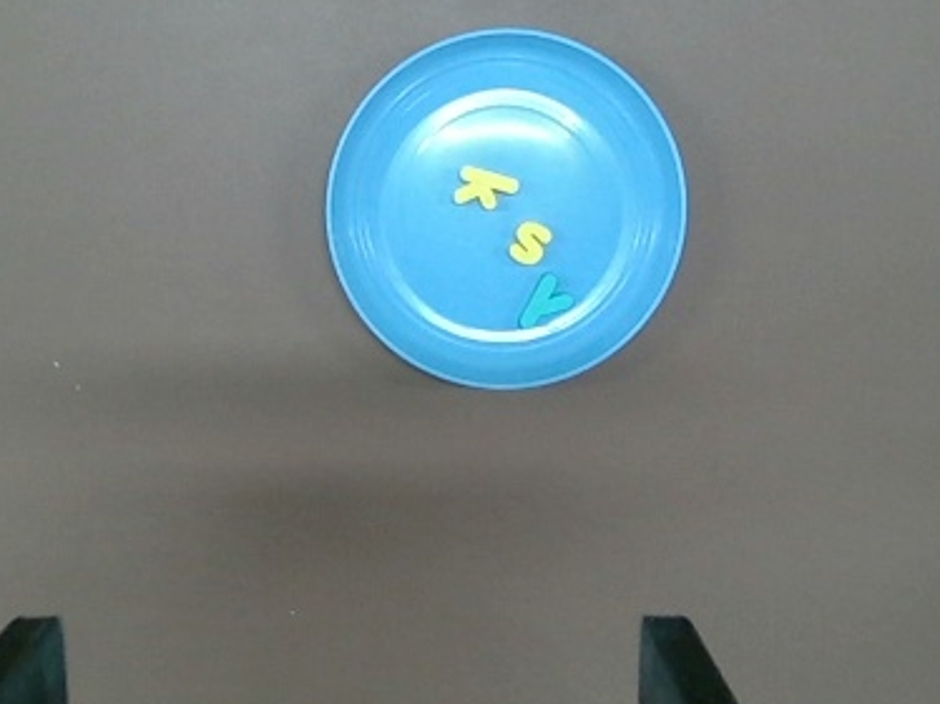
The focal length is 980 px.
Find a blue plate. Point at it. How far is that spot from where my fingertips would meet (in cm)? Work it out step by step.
Where the fingertips would meet: pixel (356, 638), depth ≈ 16.4 cm
Blue plate: pixel (506, 202), depth ≈ 55.2 cm
Forward = object depth - fingertip depth = 55.2 - 16.4 = 38.8 cm
Right of the fingertips ≈ 6.1 cm
Down from the fingertips ≈ -10.0 cm
Straight-line distance = √(forward² + right² + down²) = √(38.8² + 6.1² + (-10.0)²) = 40.5 cm
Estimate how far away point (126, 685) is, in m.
0.583
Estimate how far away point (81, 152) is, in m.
0.551
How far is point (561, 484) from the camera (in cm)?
57.7
